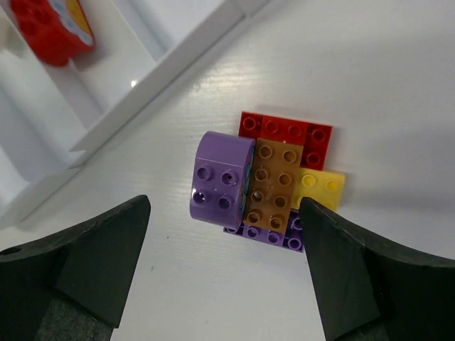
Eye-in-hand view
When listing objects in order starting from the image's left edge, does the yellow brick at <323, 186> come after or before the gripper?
After
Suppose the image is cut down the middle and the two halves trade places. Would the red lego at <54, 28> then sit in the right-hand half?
Yes
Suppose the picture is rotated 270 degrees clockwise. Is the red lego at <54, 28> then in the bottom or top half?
Bottom
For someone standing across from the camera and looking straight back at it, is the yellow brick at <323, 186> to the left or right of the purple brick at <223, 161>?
Left
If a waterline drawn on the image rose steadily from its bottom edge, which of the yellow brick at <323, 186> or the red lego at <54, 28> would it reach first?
The yellow brick
